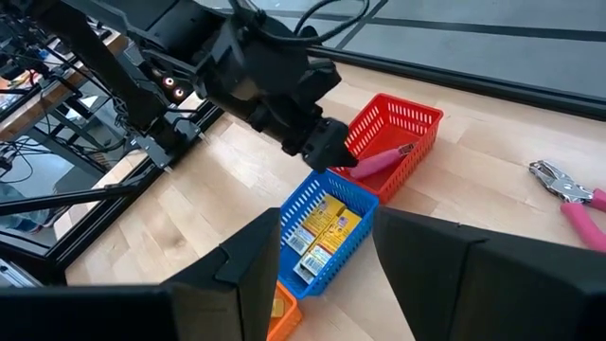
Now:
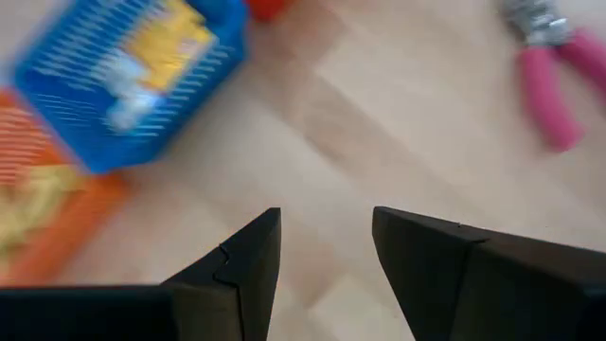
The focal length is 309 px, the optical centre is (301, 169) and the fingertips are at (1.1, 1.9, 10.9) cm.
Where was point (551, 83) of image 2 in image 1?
[589, 223]
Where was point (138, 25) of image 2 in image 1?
[312, 210]
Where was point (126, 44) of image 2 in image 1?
[305, 221]
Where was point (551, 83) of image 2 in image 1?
[589, 223]
